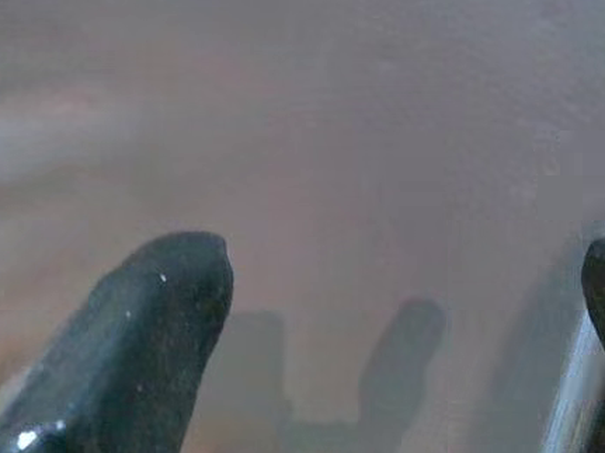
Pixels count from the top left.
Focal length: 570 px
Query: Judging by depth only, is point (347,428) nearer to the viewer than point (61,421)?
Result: No.
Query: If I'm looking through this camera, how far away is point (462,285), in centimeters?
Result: It's about 19.7 centimeters away.
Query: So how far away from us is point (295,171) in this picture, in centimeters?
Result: Roughly 21.6 centimeters from the viewpoint.
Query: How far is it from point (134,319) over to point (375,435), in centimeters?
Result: Estimated: 19.8 centimeters.
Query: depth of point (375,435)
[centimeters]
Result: Looks like 24.5 centimeters.
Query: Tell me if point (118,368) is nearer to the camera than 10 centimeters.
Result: Yes.
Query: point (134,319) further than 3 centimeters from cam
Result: Yes.
